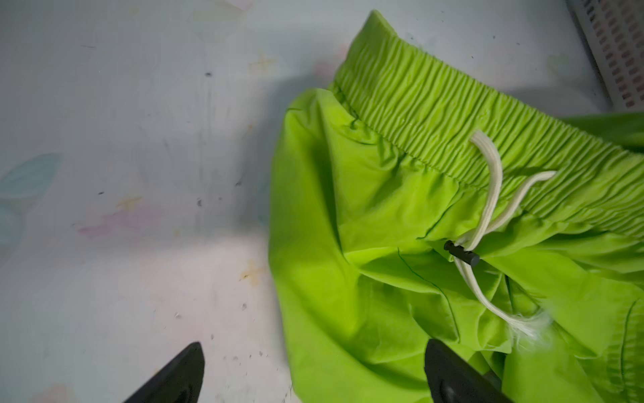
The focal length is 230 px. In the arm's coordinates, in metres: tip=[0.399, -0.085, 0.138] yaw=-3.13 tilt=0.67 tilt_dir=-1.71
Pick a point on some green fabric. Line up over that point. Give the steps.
Green fabric: at (379, 186)
Where the gripper would land: (297, 309)
Error right in the picture ≈ 0.061 m
Error up in the picture ≈ 0.088 m
Picture right, in the arm's axes = (cos(yaw), sin(yaw)) = (cos(-3.13), sin(-3.13)) = (-1.000, -0.012)
Picture up, in the arm's axes = (-sin(yaw), cos(yaw)) = (0.012, -1.000)
Move = error right * picture right + error up * picture up = 0.061 * (-1.000, -0.012) + 0.088 * (0.012, -1.000) = (-0.060, -0.089) m
Target = tip + move = (0.399, -0.085) + (-0.060, -0.089) = (0.339, -0.174) m
Length of the move = sqrt((-0.060)^2 + (-0.089)^2) = 0.107 m
Lined up to begin with (within 0.02 m)? 0.107 >= 0.02, so no
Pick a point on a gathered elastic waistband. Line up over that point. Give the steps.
Gathered elastic waistband: at (419, 101)
Where the gripper would land: (297, 309)
Error right in the picture ≈ 0.081 m
Error up in the picture ≈ 0.138 m
Picture right, in the arm's axes = (cos(yaw), sin(yaw)) = (cos(-3.13), sin(-3.13)) = (-1.000, -0.012)
Picture up, in the arm's axes = (-sin(yaw), cos(yaw)) = (0.012, -1.000)
Move = error right * picture right + error up * picture up = 0.081 * (-1.000, -0.012) + 0.138 * (0.012, -1.000) = (-0.079, -0.139) m
Target = tip + move = (0.399, -0.085) + (-0.079, -0.139) = (0.320, -0.224) m
Length of the move = sqrt((-0.079)^2 + (-0.139)^2) = 0.160 m
Lined up to begin with (within 0.02 m)? 0.160 >= 0.02, so no
